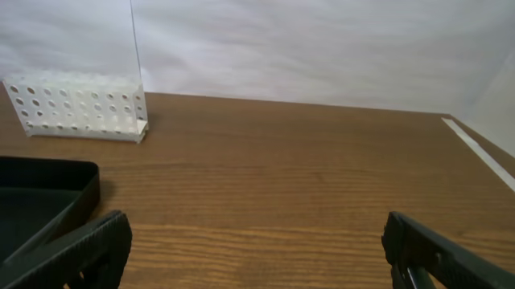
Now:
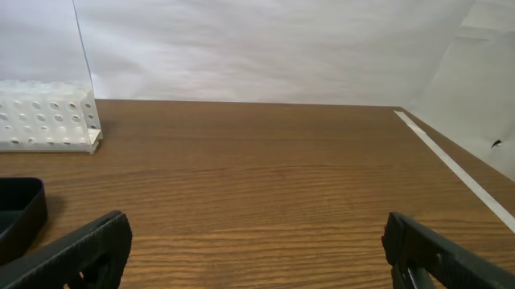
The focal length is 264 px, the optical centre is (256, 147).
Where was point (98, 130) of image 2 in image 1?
[145, 121]
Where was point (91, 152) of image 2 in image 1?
[138, 141]
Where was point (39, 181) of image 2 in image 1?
[96, 165]
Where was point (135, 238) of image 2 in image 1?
[176, 227]
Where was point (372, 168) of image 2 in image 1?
[417, 178]
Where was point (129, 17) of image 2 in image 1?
[179, 15]
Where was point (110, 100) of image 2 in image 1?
[157, 94]
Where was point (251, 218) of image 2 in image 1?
[288, 218]
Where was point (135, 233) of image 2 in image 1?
[176, 222]
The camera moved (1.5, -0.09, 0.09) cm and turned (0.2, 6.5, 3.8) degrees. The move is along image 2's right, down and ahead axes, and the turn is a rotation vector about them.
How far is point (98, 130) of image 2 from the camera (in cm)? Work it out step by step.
In image 1: (145, 121)
Lens distortion: small
Corrected for the turn = (145, 121) rotated by (-0.2, -6.5, -3.8) degrees = (106, 129)
Parallax in x = 106 − 98 = 8 px, too small to triangulate
Depth ≈ 43.8 cm
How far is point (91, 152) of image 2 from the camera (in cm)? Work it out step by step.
In image 1: (138, 141)
Lens distortion: small
Corrected for the turn = (138, 141) rotated by (-0.2, -6.5, -3.8) degrees = (100, 151)
Parallax in x = 100 − 91 = 9 px, too small to triangulate
Depth ≈ 41.1 cm
